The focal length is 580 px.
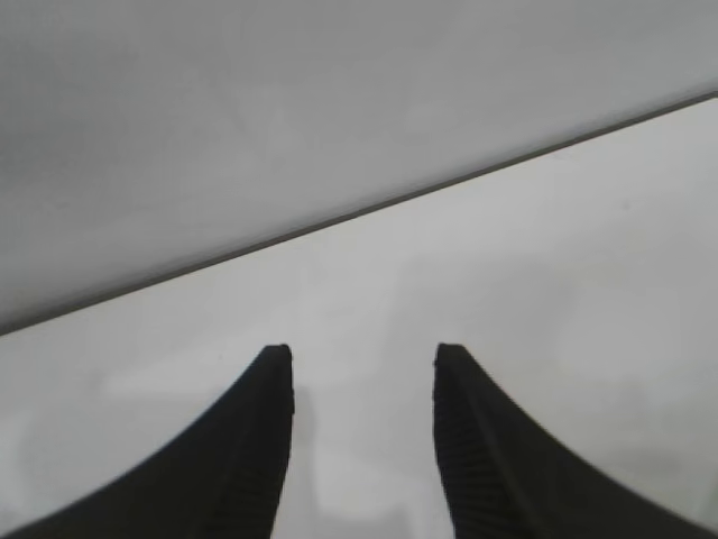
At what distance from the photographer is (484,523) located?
0.282 feet

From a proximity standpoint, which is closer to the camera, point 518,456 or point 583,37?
point 518,456

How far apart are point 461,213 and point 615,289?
9.5 cm

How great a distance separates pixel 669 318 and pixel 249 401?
294 mm

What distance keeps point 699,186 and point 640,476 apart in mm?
187

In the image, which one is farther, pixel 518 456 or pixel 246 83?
pixel 246 83

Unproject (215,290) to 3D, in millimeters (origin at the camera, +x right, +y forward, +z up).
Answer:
(-74, 287, -18)

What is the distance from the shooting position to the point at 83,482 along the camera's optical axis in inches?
9.61

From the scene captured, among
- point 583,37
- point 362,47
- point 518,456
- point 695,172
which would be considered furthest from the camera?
point 695,172

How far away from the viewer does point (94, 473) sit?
24.6 cm

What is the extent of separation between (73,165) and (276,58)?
8.0 centimetres

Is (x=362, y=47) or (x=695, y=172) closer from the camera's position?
(x=362, y=47)

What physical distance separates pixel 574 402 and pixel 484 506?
229 millimetres

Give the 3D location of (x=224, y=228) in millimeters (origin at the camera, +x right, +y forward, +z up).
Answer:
(-70, 288, 13)

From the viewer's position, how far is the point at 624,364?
0.306m

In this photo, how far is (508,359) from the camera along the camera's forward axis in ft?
0.981

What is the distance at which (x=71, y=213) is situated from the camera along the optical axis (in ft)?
0.747

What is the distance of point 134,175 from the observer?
0.731ft

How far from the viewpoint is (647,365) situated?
0.307 m

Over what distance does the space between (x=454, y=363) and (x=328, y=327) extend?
183 mm

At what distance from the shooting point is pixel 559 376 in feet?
0.979

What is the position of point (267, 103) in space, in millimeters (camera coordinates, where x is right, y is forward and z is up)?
(-37, 217, 56)

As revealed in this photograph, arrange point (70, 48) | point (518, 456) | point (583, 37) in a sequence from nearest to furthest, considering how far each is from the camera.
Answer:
point (518, 456) < point (70, 48) < point (583, 37)
